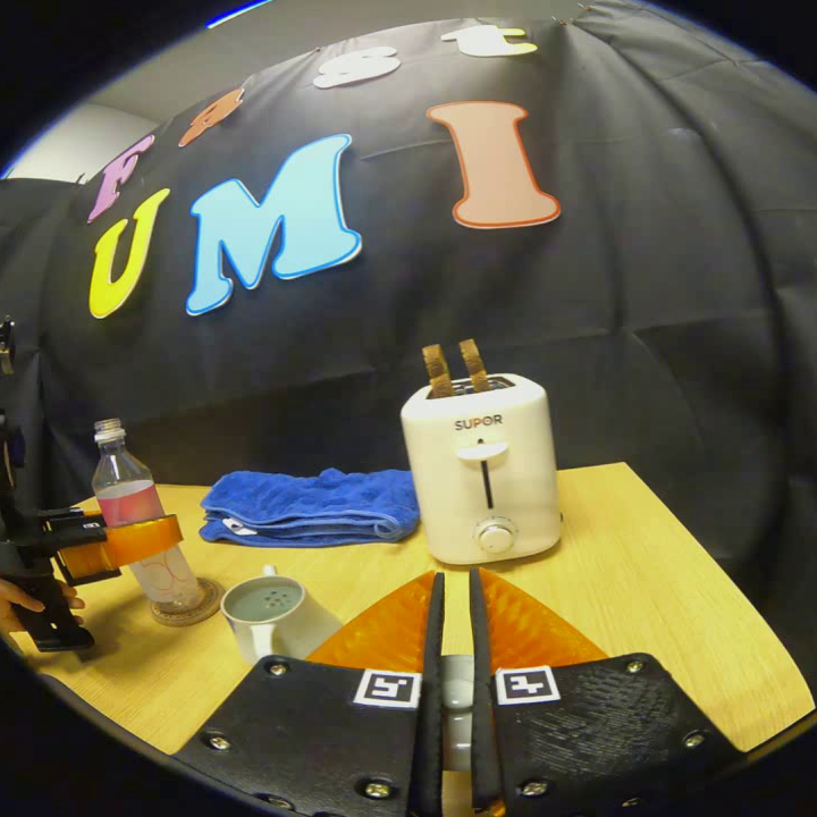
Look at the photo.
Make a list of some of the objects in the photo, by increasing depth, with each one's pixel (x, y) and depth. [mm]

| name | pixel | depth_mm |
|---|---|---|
| white mug | [270, 613] | 160 |
| white toaster | [482, 464] | 267 |
| blue towel | [331, 507] | 386 |
| colorful letter cutout | [502, 191] | 430 |
| colorful letter cutout | [303, 200] | 436 |

